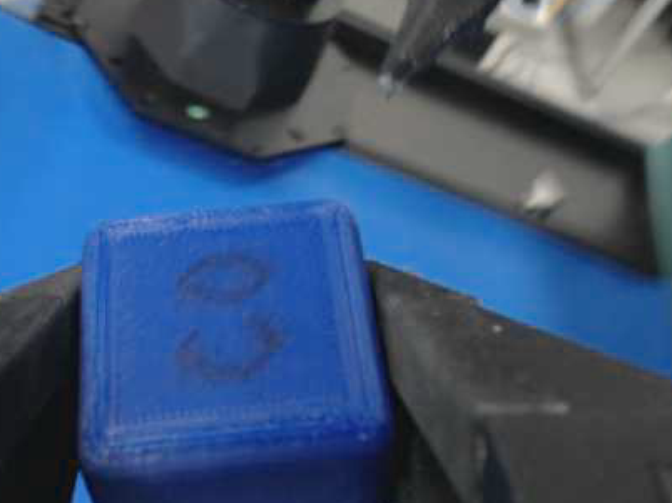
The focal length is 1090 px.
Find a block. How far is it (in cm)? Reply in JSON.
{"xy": [234, 386], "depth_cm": 12.0}
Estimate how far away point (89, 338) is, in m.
0.12
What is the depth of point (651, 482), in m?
0.08
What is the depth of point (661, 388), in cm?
9.3
